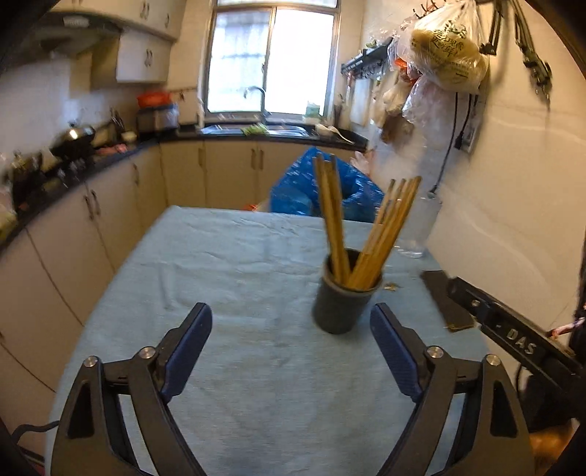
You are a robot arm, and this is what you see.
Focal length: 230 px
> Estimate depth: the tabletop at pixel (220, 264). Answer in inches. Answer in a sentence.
The tabletop at pixel (220, 264) lies at roughly 15.7 inches from the camera.
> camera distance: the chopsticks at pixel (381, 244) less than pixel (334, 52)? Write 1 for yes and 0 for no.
1
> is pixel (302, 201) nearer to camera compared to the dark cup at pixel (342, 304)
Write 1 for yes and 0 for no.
0
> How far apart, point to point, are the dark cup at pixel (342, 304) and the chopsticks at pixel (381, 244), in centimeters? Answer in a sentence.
The segment joining the dark cup at pixel (342, 304) and the chopsticks at pixel (381, 244) has a length of 9.3 centimeters.
